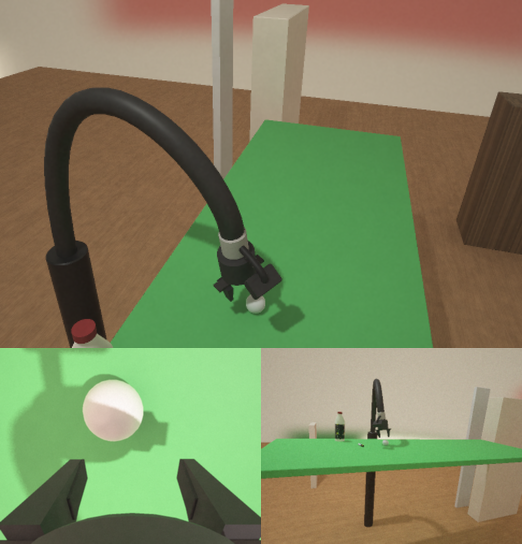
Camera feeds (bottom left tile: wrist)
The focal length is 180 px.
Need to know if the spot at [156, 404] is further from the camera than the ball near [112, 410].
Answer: yes
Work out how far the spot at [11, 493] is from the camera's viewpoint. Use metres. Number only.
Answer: 0.238
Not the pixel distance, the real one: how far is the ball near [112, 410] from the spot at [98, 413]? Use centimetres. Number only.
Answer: 0.9
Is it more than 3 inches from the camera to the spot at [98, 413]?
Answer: yes
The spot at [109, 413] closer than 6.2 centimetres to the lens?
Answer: no
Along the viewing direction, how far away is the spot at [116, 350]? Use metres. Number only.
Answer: 0.119
